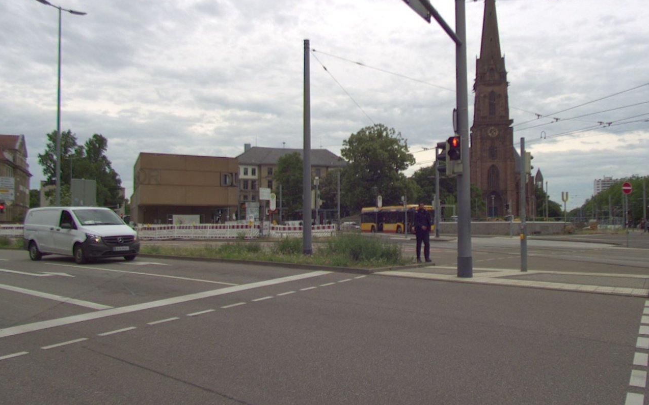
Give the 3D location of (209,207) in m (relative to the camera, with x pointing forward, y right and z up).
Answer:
(52.27, -11.66, -0.47)

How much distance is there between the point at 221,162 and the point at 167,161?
5015mm

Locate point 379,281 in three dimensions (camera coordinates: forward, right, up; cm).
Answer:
(1049, 115, -160)

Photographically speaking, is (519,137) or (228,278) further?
(519,137)

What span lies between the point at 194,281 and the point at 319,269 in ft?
10.7

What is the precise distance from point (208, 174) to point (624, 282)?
4420cm

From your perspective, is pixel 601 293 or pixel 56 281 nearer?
pixel 601 293

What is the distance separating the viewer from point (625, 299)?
25.3ft

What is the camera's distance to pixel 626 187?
24982 millimetres

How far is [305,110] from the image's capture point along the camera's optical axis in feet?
55.2

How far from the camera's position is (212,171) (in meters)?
50.3

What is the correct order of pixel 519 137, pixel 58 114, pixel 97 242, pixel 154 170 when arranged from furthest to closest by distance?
pixel 154 170, pixel 58 114, pixel 97 242, pixel 519 137

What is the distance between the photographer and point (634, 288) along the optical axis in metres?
8.62

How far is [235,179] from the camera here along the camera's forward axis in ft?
169

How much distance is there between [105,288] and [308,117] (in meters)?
8.66

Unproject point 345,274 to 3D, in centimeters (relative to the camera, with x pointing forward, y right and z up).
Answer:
(1198, 51, -165)

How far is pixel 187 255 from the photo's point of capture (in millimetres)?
17865

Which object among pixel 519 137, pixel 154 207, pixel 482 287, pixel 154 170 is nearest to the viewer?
pixel 482 287

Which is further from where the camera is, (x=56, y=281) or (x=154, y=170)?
(x=154, y=170)

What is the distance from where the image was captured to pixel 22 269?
49.5 feet

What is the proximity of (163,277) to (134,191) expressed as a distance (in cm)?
4744

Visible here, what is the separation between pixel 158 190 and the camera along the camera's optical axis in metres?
48.3

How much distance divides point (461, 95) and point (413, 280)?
4.25m
